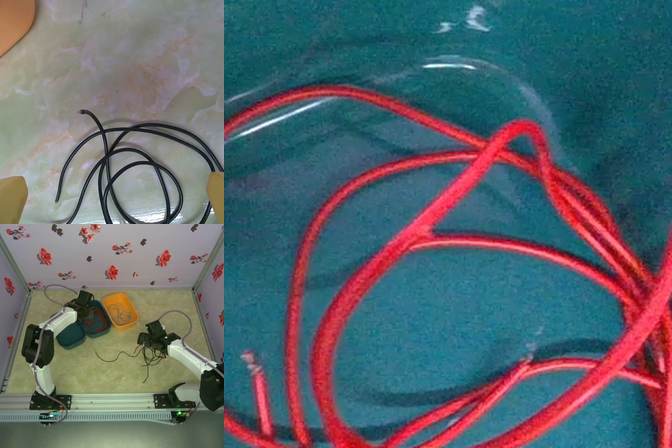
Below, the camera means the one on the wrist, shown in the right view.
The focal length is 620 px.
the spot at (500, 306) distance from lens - 19.7 cm
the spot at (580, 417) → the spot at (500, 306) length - 4.1 cm
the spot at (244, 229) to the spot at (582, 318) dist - 10.9 cm
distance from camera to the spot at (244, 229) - 18.5 cm
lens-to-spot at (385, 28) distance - 18.0 cm
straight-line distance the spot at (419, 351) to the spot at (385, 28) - 9.7 cm
